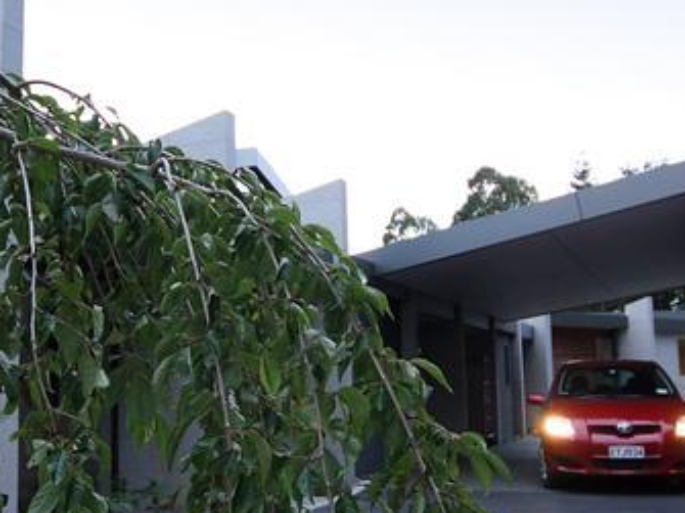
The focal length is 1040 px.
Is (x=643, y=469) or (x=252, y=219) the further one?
(x=643, y=469)

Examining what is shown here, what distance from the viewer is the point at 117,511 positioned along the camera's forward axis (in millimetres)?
1538

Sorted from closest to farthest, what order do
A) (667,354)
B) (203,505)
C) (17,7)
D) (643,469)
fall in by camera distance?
(203,505), (17,7), (643,469), (667,354)

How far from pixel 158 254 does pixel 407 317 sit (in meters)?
14.3

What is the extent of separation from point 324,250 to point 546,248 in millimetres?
12977

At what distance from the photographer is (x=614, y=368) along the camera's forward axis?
45.8ft

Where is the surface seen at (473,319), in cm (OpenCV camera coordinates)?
(259, 126, 2183)

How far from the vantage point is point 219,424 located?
1593 millimetres

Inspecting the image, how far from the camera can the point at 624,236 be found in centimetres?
1521

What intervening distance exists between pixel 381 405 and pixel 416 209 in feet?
199

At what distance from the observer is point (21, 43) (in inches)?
280

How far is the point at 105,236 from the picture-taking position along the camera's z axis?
2125 millimetres

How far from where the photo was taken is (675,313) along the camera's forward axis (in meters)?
34.2

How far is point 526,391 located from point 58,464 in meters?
28.2

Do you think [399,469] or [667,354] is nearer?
[399,469]

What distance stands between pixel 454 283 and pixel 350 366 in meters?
14.8

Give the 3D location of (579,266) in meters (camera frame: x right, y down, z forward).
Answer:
(3.80, 0.13, 17.54)

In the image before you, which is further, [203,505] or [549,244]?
[549,244]

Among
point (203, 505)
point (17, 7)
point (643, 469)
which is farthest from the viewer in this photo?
point (643, 469)

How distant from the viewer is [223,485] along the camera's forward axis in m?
1.55

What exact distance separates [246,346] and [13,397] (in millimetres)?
380

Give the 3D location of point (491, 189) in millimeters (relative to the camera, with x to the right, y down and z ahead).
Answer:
(7597, -3621, 55290)

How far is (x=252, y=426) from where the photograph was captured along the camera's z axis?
65.4 inches
